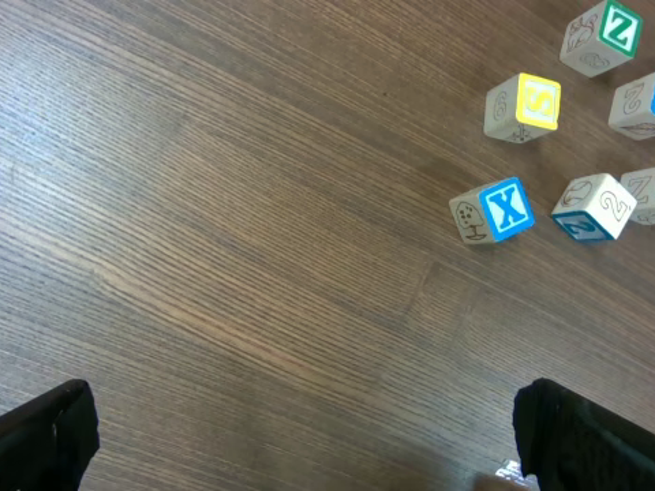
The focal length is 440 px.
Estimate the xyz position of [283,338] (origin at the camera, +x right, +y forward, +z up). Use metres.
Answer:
(-0.025, 0.244, -0.052)

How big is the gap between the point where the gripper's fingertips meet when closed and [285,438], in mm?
164

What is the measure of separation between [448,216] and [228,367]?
158mm

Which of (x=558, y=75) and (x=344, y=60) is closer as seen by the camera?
(x=344, y=60)

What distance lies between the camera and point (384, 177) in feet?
0.88

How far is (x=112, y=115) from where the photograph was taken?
0.23 meters

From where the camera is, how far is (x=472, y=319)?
27.8 cm

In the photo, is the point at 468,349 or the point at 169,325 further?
the point at 468,349

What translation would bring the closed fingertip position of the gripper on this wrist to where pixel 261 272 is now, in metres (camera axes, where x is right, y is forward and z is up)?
(-0.032, 0.147, 0.019)

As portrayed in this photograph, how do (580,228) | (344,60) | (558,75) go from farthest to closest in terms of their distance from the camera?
(558,75)
(580,228)
(344,60)

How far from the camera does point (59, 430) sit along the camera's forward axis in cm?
8.1

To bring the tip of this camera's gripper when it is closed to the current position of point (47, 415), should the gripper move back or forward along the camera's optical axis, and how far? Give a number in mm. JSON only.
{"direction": "back", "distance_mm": 18}

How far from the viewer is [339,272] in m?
0.26

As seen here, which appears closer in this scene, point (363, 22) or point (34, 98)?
point (34, 98)

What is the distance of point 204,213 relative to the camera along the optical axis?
0.24 m

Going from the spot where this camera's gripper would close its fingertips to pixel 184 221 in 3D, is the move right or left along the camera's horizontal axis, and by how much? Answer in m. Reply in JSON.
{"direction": "left", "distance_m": 0.071}

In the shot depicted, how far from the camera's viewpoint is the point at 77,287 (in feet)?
0.71

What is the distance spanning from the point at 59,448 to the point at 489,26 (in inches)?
12.68

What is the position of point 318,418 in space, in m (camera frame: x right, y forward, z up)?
(-0.005, 0.247, -0.096)

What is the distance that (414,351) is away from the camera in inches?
10.47

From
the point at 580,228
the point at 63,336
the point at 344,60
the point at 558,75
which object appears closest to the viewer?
the point at 63,336

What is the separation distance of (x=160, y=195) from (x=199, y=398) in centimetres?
10.9

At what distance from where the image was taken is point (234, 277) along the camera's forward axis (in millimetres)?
238

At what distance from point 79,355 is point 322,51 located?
212 mm

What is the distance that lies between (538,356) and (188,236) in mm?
231

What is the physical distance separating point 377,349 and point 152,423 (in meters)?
0.13

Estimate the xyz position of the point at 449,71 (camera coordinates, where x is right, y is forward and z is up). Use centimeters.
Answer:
(7.8, 28.4, 11.1)
